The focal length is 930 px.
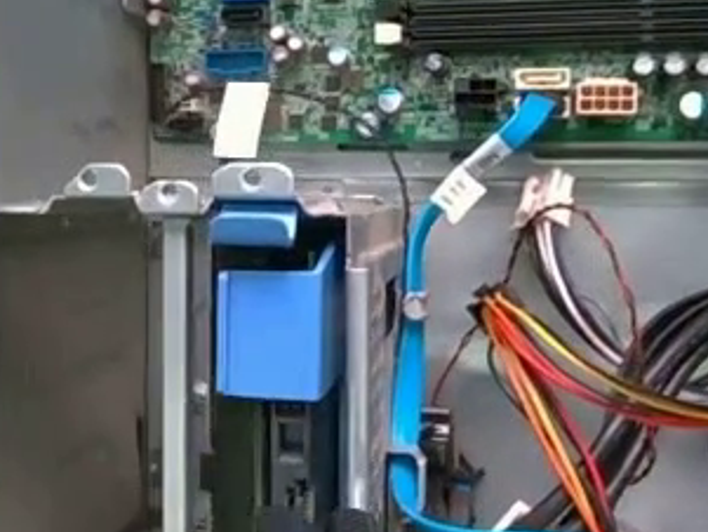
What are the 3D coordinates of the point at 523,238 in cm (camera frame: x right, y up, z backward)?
(5.8, 1.0, -33.0)

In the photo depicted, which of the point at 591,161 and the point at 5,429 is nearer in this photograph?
the point at 5,429

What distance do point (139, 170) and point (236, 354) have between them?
6.48 inches

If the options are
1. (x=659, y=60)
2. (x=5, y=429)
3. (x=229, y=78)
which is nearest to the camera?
(x=5, y=429)

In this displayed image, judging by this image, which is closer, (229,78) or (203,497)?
(203,497)

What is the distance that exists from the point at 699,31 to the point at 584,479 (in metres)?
0.147

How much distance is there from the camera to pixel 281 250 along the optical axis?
7.72 inches

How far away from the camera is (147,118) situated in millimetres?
345

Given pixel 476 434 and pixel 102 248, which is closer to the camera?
pixel 102 248

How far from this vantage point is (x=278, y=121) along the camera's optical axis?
0.334m

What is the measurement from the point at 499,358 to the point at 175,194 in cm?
12.5

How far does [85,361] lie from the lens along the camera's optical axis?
0.302 metres

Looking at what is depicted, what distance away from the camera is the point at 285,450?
0.665ft

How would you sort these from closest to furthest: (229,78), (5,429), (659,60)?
(5,429) → (659,60) → (229,78)

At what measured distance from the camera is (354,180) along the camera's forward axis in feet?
1.113

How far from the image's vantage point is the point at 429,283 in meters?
0.339

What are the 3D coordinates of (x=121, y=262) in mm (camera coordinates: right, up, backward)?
(-84, 1, -331)

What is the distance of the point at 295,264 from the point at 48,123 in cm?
11.8

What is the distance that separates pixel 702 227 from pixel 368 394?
0.557 ft

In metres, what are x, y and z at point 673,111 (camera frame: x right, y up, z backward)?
(0.105, 0.051, -0.314)

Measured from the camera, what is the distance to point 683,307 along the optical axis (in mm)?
293

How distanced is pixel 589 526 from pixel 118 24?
220 millimetres

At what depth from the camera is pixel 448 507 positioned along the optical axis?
0.335 m
